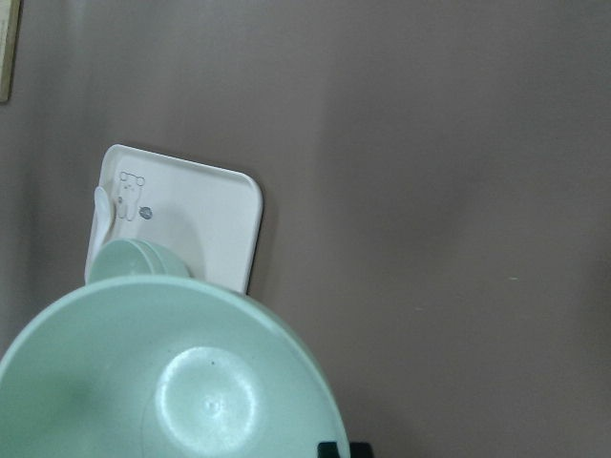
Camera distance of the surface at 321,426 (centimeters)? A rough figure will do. 17
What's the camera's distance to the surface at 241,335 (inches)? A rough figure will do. 7
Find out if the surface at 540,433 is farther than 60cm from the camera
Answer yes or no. No.
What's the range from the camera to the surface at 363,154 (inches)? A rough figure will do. 15
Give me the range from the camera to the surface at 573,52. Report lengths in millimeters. 301
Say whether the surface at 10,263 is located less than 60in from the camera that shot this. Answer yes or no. Yes.
